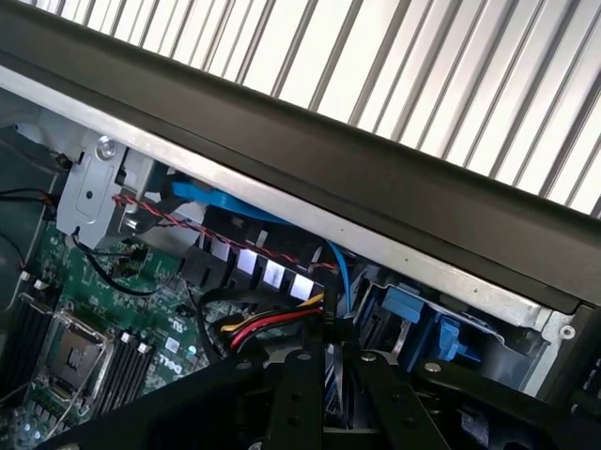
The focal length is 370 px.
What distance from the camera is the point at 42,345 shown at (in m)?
0.393

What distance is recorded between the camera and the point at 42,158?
282mm

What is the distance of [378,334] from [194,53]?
1.090ft

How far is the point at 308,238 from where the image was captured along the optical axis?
224 millimetres

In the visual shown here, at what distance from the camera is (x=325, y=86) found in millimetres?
336

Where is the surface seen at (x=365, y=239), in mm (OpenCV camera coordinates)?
(27, 4, 152)

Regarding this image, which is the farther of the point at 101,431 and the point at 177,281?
the point at 177,281

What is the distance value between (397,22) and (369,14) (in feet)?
0.086

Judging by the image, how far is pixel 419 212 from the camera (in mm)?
145

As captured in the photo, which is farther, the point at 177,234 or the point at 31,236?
the point at 31,236

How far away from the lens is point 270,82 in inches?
13.72

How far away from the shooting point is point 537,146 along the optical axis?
0.960ft

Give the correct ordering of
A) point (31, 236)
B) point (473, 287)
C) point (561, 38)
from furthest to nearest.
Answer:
point (31, 236), point (561, 38), point (473, 287)

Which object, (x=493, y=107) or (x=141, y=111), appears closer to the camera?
(x=141, y=111)

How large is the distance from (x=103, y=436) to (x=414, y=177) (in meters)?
0.128

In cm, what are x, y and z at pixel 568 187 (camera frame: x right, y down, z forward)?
(21.1, -3.2, 28.7)

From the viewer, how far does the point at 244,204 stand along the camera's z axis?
17.4cm

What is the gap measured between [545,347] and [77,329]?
0.407 meters

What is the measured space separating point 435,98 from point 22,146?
338mm

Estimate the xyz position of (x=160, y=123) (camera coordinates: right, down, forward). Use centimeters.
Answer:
(-6.8, -5.1, 17.8)

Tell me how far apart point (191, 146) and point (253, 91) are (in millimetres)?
39

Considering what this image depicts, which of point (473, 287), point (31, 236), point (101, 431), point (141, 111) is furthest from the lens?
point (31, 236)

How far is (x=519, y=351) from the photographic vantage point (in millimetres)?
149
